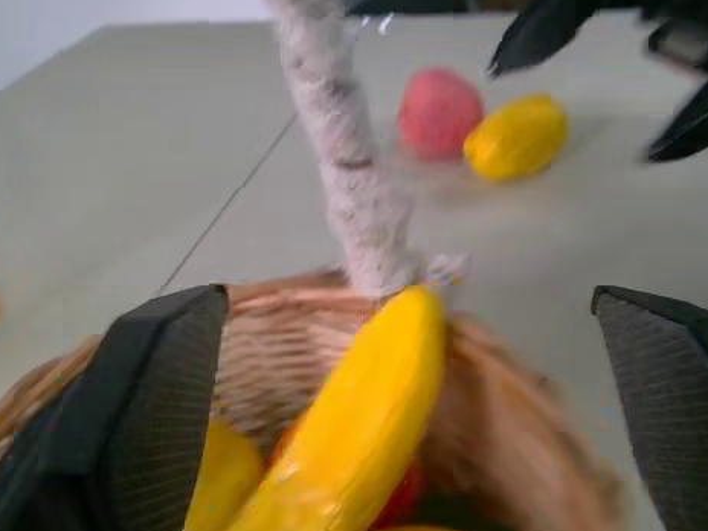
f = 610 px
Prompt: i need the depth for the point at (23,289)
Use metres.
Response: 0.389 metres or so.

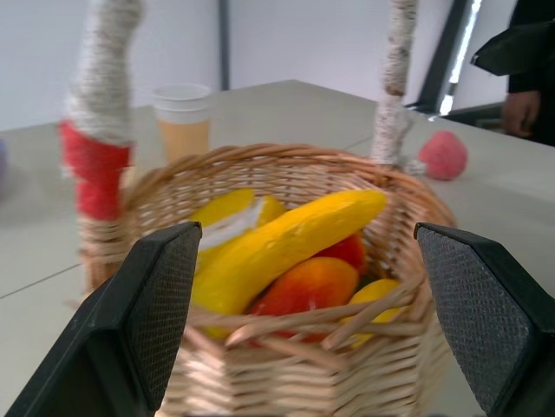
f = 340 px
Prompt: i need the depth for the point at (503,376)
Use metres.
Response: 0.065 metres or so.

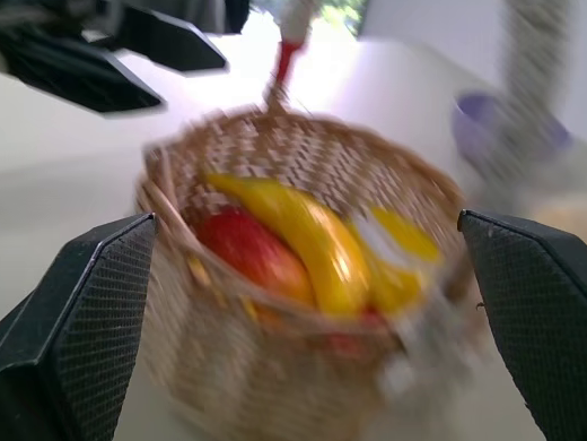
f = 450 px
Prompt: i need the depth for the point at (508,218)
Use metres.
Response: 0.092 metres or so.

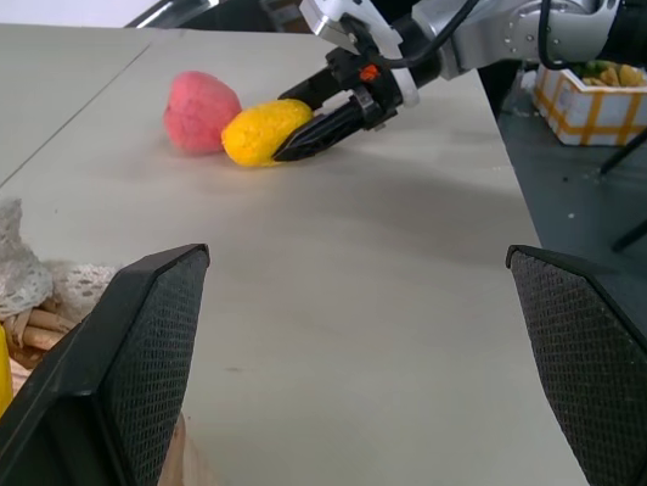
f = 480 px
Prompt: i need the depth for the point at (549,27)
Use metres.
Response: 0.300 metres or so.

